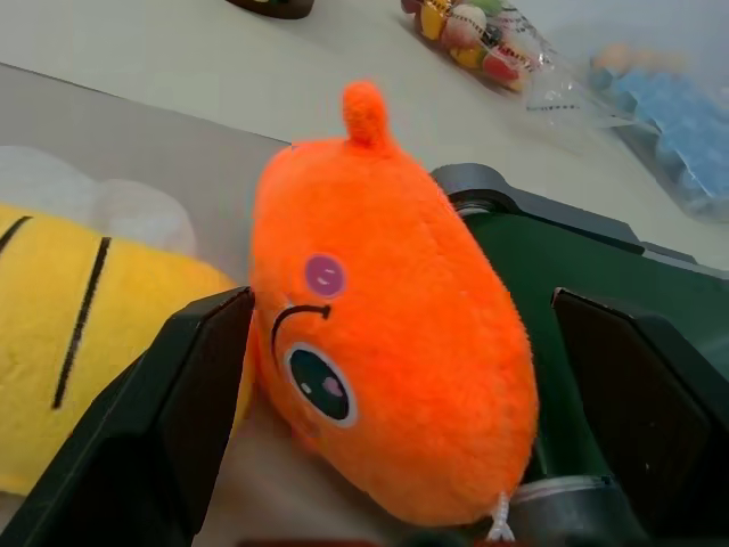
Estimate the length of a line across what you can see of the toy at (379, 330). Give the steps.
True size ≈ 9.4 cm
Endpoints: (270, 161), (495, 509)
Size in the image = √((495 - 270)² + (509 - 161)²) = 414 px
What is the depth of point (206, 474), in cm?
7.6
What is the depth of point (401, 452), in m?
0.09
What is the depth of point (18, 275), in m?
0.09
